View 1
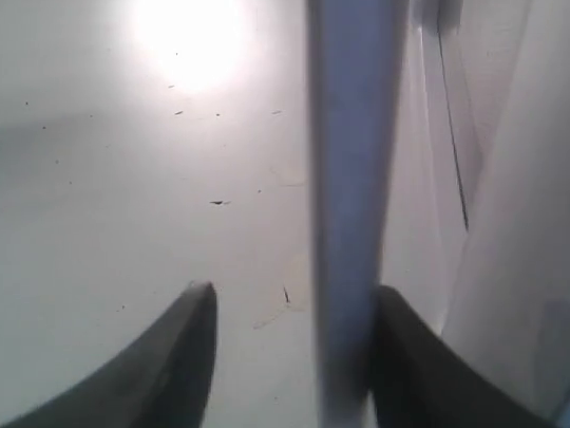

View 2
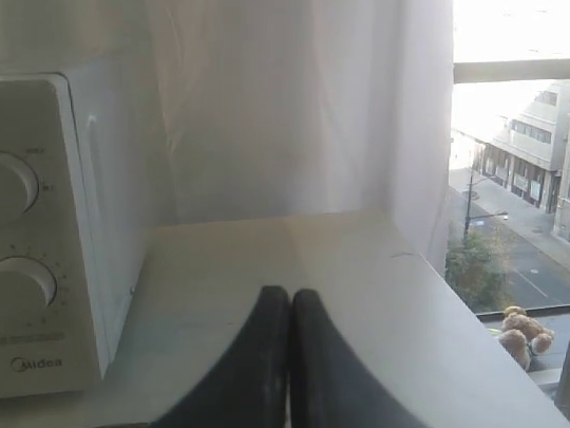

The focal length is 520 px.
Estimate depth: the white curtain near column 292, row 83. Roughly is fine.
Roughly 78 cm
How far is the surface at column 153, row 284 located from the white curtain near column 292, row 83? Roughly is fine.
Roughly 36 cm
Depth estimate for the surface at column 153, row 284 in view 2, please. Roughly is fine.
Roughly 64 cm
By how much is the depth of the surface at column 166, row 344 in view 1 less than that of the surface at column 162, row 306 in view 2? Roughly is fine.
50 cm
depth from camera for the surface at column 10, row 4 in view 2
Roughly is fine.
Roughly 67 cm
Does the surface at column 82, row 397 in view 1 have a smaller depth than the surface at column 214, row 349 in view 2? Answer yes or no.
Yes
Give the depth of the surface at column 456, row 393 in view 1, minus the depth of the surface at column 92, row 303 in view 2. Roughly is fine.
-33 cm
